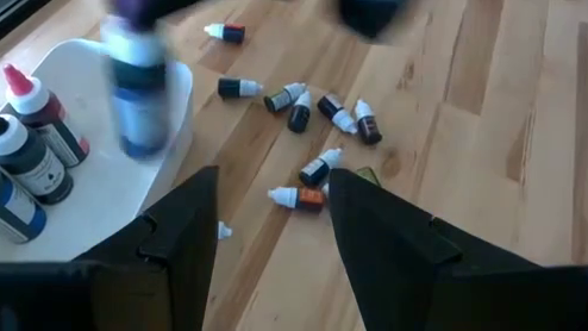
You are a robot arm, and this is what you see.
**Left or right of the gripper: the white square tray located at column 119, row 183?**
left

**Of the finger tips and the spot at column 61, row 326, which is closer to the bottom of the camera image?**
the spot at column 61, row 326

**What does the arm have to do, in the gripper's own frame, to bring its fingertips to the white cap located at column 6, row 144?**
left: 18.3 cm, down: 5.5 cm and forward: 15.5 cm

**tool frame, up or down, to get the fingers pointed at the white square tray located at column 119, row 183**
down

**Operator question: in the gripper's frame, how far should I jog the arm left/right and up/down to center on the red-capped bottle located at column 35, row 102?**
left: 17.5 cm and down: 3.4 cm

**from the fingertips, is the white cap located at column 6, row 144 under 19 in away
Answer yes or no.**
yes

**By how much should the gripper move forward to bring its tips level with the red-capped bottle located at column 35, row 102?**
18.7 cm

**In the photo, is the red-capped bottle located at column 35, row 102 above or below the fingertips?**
above

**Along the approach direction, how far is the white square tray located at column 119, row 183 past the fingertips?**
21.7 cm

